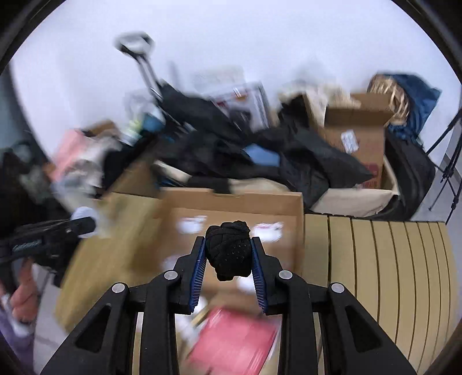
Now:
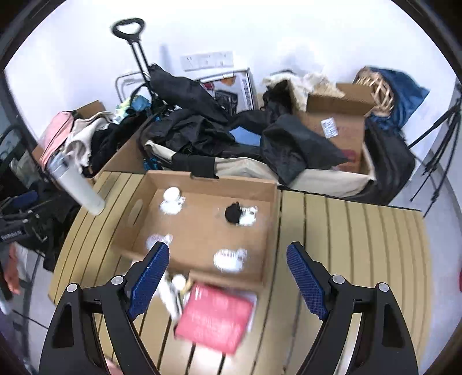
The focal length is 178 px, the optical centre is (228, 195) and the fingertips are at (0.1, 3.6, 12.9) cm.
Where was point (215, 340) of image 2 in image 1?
[234, 365]
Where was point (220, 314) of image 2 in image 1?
[240, 340]
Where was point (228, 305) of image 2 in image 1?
[249, 333]
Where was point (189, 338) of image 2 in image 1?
[205, 362]
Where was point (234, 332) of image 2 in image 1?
[255, 358]
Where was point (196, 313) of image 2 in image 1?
[214, 338]
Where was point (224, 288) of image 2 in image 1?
[247, 312]
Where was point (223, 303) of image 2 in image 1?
[244, 331]
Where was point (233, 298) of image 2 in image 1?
[255, 327]
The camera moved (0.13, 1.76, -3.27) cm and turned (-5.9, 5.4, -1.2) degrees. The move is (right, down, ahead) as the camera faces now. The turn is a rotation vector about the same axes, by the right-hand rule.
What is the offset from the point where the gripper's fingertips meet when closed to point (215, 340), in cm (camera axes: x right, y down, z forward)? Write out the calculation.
Match in image 1: (234, 365)
Lens distortion: too large to triangulate
Estimated depth ≈ 20.6 cm
Right of the camera ≈ -2.0 cm
Down from the camera ≈ 22.4 cm
From the fingertips = (right, down, depth) - fingertips = (-2.0, 22.4, 20.6) - (0.1, 3.6, 12.9) = (-2.1, 18.8, 7.7) cm
Between the fingers? no
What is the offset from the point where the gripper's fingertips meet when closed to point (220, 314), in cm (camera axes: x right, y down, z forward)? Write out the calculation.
Match in image 1: (240, 340)
Lens distortion: too large to triangulate
Estimated depth ≈ 22.9 cm
Right of the camera ≈ -1.2 cm
Down from the camera ≈ 18.3 cm
From the fingertips = (right, down, depth) - fingertips = (-1.2, 18.3, 22.9) - (0.1, 3.6, 12.9) = (-1.3, 14.7, 10.0) cm
Between the fingers? no
